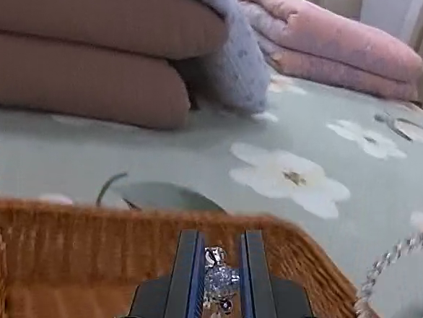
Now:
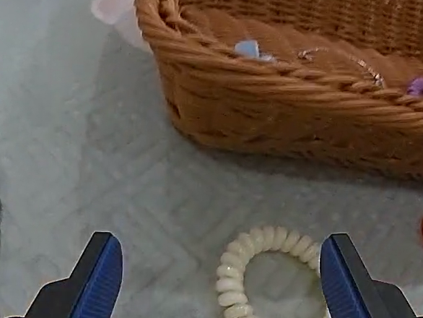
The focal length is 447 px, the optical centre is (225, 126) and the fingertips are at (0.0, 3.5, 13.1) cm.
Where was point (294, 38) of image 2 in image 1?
[108, 300]
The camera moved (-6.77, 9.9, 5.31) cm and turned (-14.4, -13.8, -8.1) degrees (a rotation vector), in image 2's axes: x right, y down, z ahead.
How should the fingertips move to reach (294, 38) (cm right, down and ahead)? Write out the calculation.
In image 1: (108, 300)
Lens distortion: too large to triangulate
Estimated depth ≈ 29.7 cm
Right of the camera ≈ 4.7 cm
Down from the camera ≈ -6.0 cm
Offset = (right, down, depth) - fingertips = (4.7, -6.0, 29.7) - (0.0, 3.5, 13.1) = (4.7, -9.5, 16.6) cm
Would closing now pinch that exact spot? no
